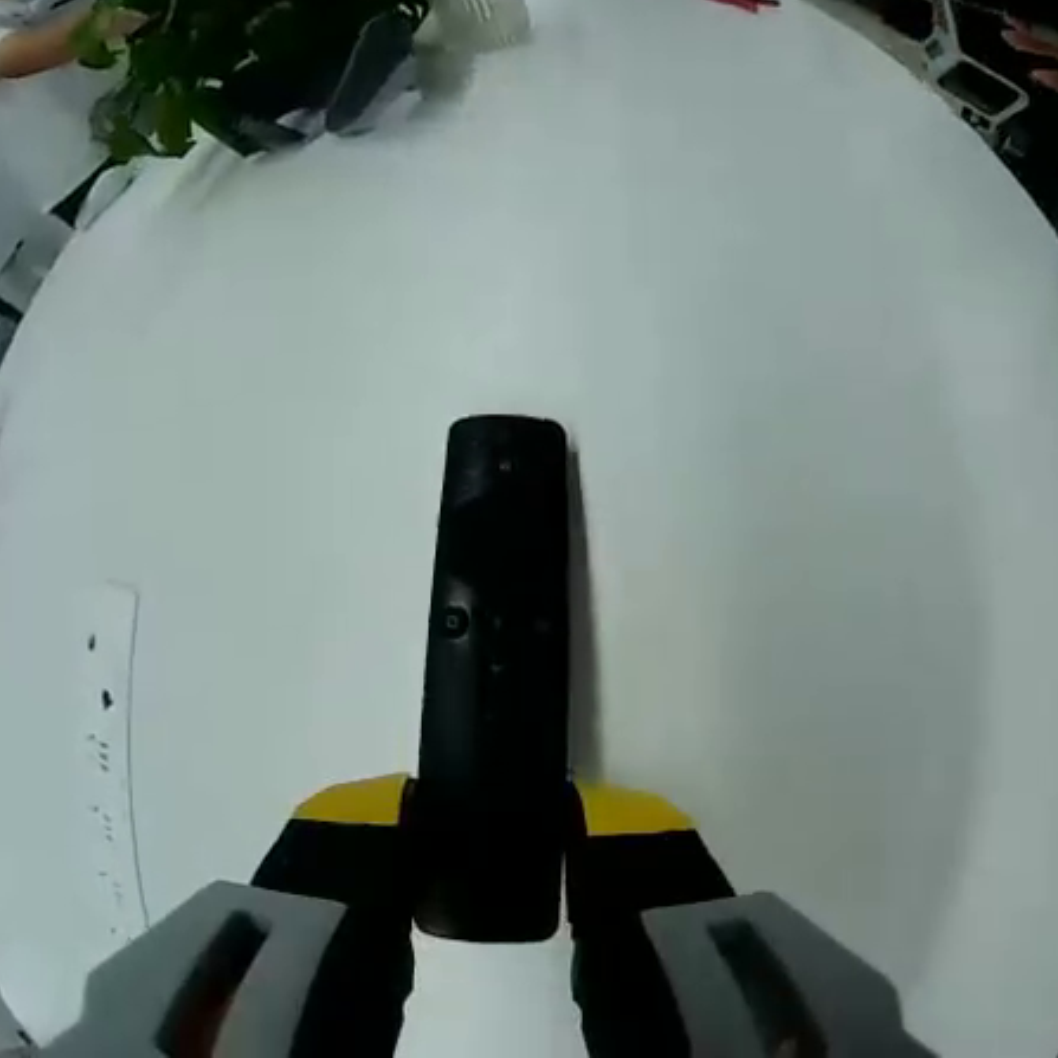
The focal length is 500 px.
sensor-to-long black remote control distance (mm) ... 105
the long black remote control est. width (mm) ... 34
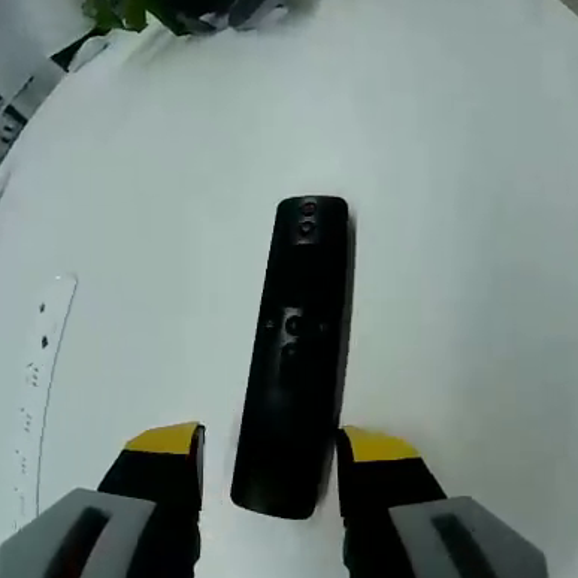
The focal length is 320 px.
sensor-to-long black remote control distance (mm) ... 116
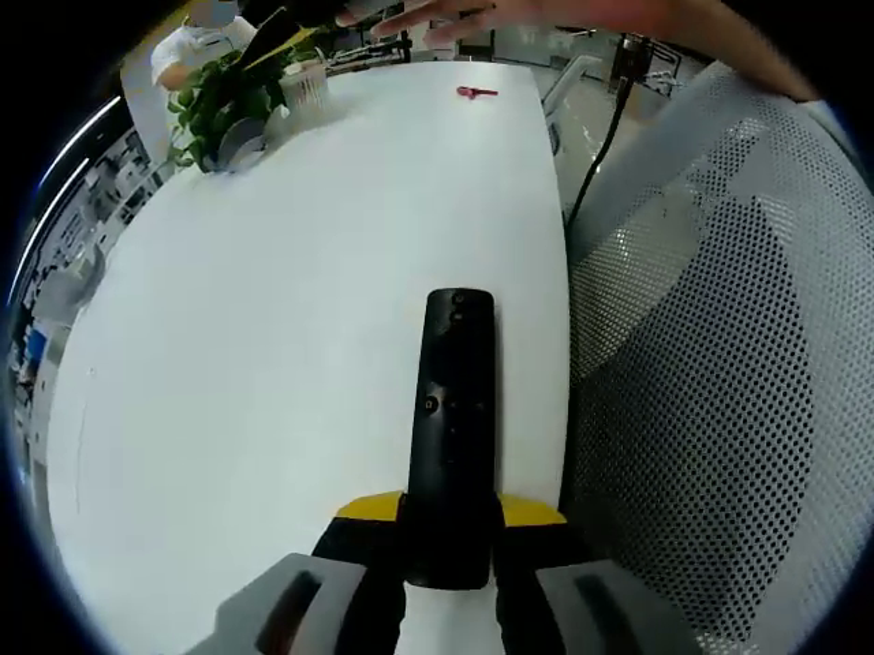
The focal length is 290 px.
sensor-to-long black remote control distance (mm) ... 99
